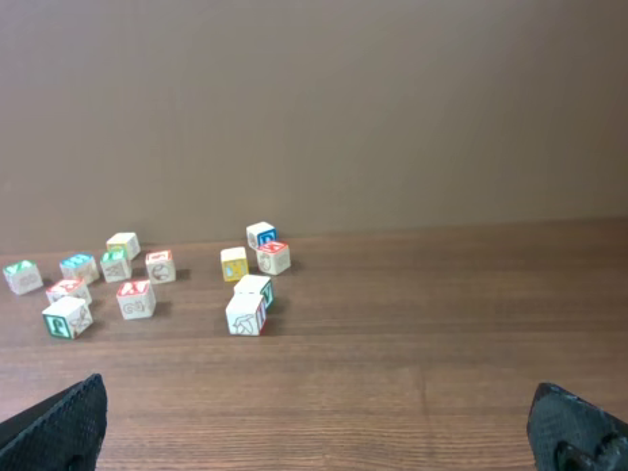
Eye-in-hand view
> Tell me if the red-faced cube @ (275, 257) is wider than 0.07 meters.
no
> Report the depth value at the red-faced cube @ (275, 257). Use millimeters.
529 millimeters
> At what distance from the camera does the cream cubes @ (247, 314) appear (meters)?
0.419 meters
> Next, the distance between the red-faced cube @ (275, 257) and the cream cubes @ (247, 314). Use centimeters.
12.3 centimeters
